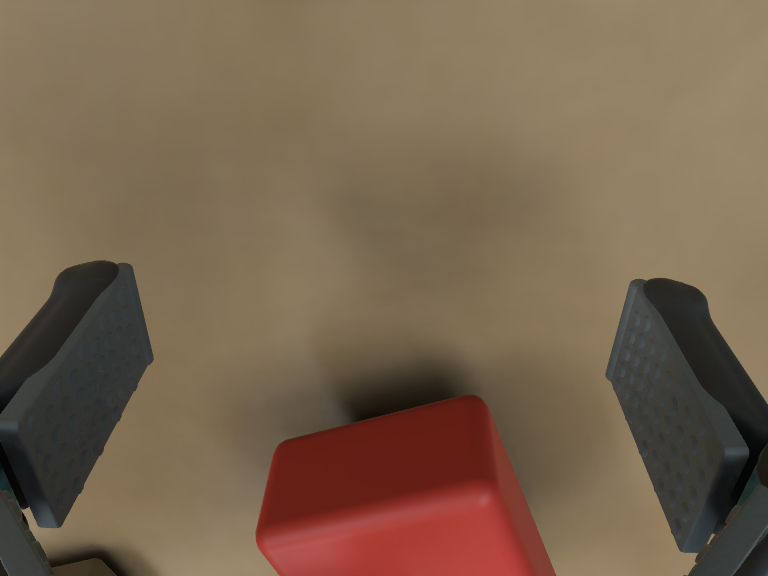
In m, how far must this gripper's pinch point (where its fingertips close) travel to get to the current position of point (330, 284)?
0.068

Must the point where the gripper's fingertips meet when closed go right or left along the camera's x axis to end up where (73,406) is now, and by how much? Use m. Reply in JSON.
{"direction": "left", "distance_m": 0.050}

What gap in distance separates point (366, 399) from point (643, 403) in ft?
0.402

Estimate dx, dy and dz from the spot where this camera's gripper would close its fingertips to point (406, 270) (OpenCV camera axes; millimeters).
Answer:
(8, -11, 62)

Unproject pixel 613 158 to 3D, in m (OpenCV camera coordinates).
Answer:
(0.061, -0.034, 0.176)

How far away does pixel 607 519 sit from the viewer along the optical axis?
260 mm

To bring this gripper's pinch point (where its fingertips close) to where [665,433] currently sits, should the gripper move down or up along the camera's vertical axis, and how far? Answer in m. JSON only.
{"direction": "down", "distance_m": 0.018}

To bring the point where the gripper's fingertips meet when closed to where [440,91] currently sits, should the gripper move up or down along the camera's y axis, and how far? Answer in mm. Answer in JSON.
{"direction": "up", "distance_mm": 56}

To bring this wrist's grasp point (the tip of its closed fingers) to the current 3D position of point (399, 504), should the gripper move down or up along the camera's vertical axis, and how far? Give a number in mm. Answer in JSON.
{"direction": "down", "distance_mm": 50}

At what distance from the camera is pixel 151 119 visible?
0.573 feet

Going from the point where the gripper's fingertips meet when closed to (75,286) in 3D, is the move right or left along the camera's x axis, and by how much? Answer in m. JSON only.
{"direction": "left", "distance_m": 0.055}

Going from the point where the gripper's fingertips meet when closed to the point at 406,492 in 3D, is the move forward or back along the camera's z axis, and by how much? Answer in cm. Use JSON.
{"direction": "forward", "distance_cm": 3.6}

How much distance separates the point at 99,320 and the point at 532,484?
183mm

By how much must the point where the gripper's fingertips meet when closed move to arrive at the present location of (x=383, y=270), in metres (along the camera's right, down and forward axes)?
(0.001, -0.011, 0.062)

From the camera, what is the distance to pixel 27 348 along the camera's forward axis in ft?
0.350

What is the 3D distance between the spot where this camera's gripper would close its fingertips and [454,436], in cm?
6.1

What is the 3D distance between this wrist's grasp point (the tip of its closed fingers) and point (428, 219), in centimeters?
6.0

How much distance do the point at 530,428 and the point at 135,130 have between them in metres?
0.160

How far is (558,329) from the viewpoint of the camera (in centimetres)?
20.9

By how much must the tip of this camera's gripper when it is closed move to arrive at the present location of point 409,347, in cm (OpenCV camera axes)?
(0.9, 1.3, 7.9)
